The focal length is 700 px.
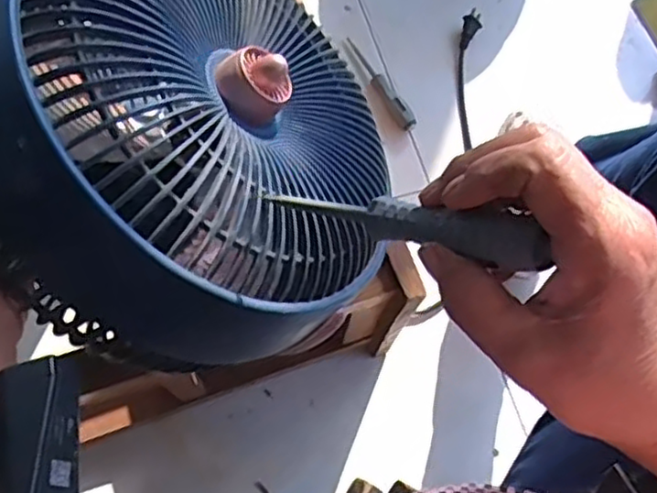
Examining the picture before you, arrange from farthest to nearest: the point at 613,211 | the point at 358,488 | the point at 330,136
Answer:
the point at 358,488, the point at 330,136, the point at 613,211

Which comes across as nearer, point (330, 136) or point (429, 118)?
point (330, 136)

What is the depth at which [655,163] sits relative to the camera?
1.454 feet

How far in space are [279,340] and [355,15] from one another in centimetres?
63.5

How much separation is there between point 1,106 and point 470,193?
0.223 m

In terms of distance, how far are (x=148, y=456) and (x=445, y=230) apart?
528 mm

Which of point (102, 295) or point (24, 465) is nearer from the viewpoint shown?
point (24, 465)

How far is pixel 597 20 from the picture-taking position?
1018mm

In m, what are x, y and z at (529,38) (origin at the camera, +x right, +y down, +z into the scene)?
(0.313, -0.323, 1.090)

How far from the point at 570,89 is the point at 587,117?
0.058 meters

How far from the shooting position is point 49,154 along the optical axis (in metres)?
0.319

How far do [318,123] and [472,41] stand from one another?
55.4 cm

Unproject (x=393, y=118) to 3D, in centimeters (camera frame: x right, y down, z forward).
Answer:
(8.2, -15.9, 87.4)

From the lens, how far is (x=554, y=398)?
0.264 m

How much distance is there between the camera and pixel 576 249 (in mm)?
240

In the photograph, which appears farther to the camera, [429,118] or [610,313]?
[429,118]

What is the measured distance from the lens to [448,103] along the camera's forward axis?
876 millimetres

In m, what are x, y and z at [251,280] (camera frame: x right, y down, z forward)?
(-0.041, 0.018, 0.370)

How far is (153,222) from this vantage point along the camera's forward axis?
0.338 meters

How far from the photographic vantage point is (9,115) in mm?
327

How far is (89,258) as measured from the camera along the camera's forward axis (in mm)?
344

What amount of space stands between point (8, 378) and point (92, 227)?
0.078 metres

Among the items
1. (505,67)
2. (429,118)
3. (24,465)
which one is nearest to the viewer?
(24,465)
